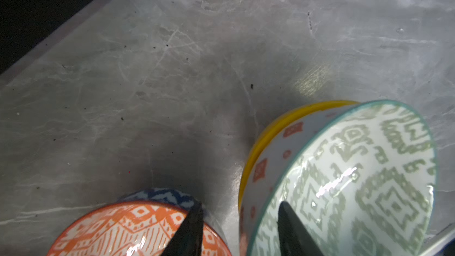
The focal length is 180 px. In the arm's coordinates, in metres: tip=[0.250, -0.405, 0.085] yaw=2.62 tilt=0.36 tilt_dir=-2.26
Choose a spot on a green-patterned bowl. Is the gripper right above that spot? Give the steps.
Green-patterned bowl: at (356, 183)
Where the gripper would land: (235, 160)
Gap right in the picture ≈ 0.081 m
Gap up in the picture ≈ -0.001 m
Picture right, in the arm's axes = (cos(yaw), sin(yaw)) = (cos(2.62), sin(2.62)) = (-0.867, 0.498)
Picture up, in the arm's axes = (-sin(yaw), cos(yaw)) = (-0.498, -0.867)
Move = gap right × picture right + gap up × picture up = 0.081 × (-0.867, 0.498) + (-0.001) × (-0.498, -0.867) = (-0.070, 0.041) m
New position = tip + move = (0.250, -0.405) + (-0.070, 0.041) = (0.180, -0.364) m
Length of the move = √((-0.070)² + 0.041²) = 0.081 m
Lined up (within 0.02 m)? 0.081 ≥ 0.02, so no
